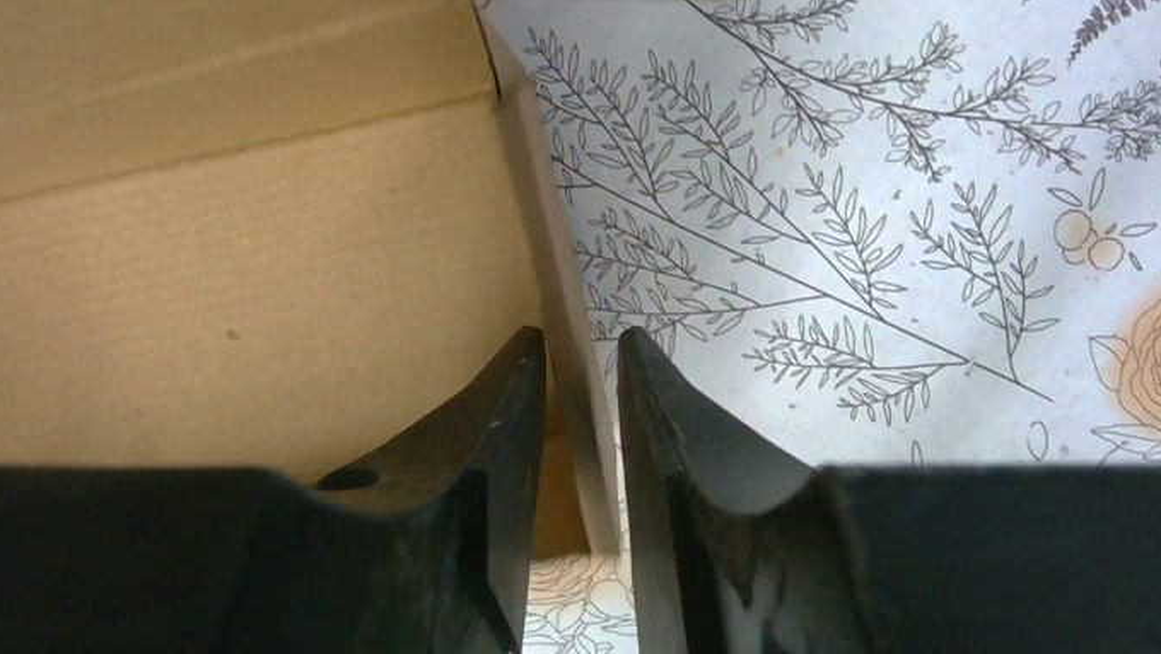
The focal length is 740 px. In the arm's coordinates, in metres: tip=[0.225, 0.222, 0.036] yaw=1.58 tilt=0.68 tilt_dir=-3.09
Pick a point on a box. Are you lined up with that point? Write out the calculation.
Box: pixel (212, 219)
Where the gripper would land if lowered straight down: (586, 307)
Gap right in the picture ≈ -0.091 m
Gap up in the picture ≈ 0.021 m
Picture right, in the arm's axes = (cos(yaw), sin(yaw)) = (cos(1.58), sin(1.58)) = (-0.009, 1.000)
Picture up, in the arm's axes = (-sin(yaw), cos(yaw)) = (-1.000, -0.009)
Move = gap right × picture right + gap up × picture up = -0.091 × (-0.009, 1.000) + 0.021 × (-1.000, -0.009) = (-0.020, -0.091) m
New position = tip + move = (0.225, 0.222) + (-0.020, -0.091) = (0.205, 0.131) m
Distance to move = √((-0.020)² + (-0.091)²) = 0.093 m
Lined up (within 0.02 m)? 0.093 ≥ 0.02, so no
